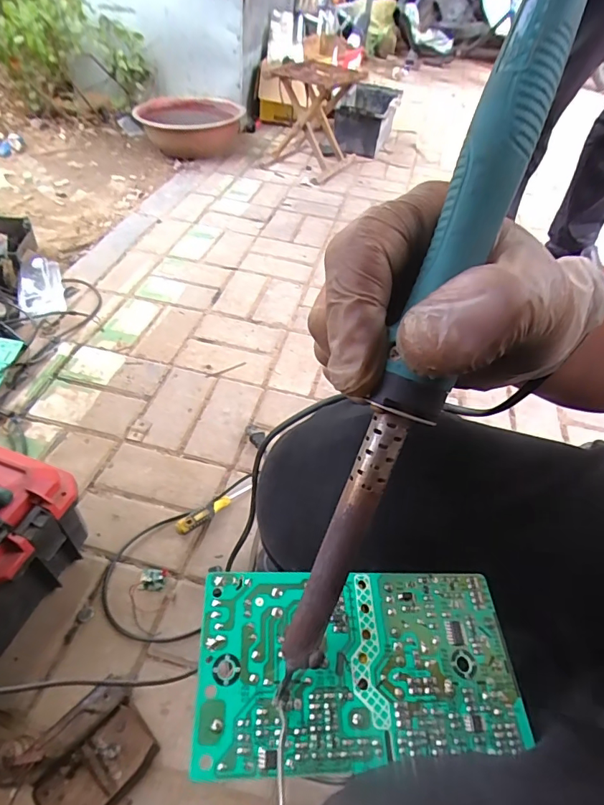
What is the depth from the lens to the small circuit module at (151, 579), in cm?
62.3
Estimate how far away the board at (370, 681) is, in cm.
17.3
